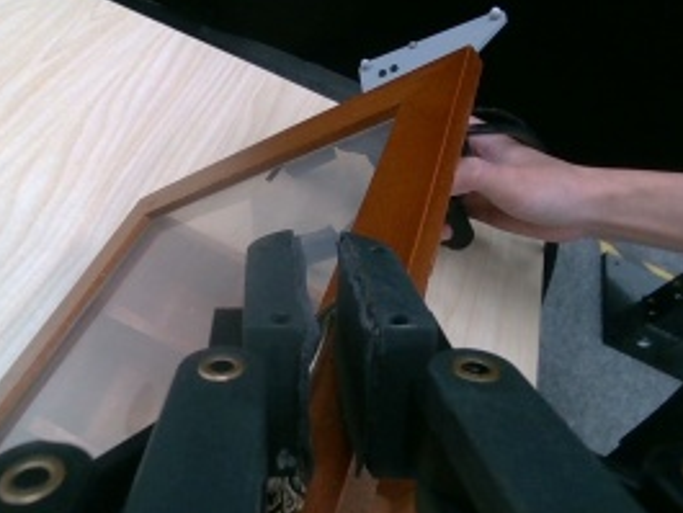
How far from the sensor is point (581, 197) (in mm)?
375

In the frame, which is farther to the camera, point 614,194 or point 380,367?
point 614,194

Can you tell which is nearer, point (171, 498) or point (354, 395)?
point (171, 498)

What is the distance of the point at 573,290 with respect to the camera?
5.403 feet

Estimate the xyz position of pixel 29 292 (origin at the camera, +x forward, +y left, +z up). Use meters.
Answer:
(0.302, 0.180, -0.021)

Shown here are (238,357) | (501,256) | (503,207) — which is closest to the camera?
(238,357)

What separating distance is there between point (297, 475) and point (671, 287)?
1771 mm

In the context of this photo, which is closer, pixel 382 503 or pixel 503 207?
pixel 382 503

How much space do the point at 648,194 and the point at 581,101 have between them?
25.8 cm

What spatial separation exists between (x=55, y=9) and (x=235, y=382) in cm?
50.1

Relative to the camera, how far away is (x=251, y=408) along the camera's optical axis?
64mm

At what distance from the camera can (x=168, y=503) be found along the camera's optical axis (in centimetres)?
5.1

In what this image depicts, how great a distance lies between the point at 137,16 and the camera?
1.569ft

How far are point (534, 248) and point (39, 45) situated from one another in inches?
17.30

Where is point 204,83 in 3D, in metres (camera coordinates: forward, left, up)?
(0.458, 0.116, 0.146)

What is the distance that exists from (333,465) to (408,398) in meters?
0.020

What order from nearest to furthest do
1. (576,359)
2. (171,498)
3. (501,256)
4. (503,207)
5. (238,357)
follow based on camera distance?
(171,498) < (238,357) < (503,207) < (501,256) < (576,359)

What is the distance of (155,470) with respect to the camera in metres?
0.055

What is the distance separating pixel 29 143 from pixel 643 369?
1592 millimetres

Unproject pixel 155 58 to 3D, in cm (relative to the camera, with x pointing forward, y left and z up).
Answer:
(45.5, 15.8, 16.9)

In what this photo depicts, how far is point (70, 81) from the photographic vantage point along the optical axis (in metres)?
0.405

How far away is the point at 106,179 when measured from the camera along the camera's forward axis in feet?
1.203

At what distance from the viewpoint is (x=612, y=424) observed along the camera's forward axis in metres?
1.416
